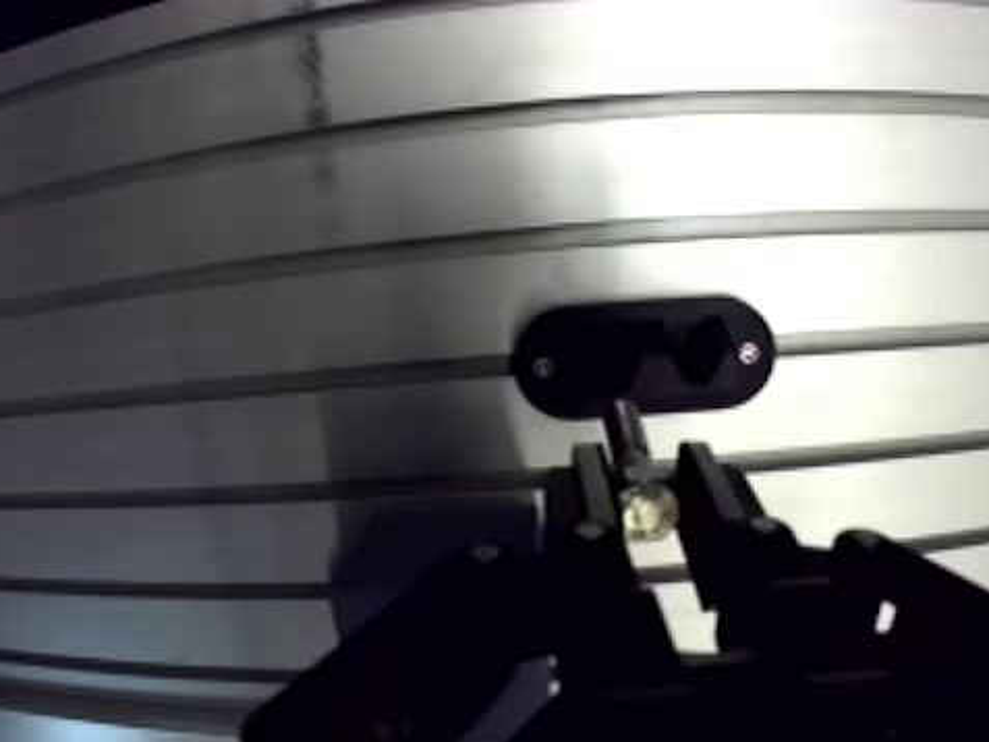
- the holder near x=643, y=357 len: 10.7 cm
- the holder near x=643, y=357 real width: 4.5 cm
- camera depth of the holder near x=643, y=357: 30.2 cm
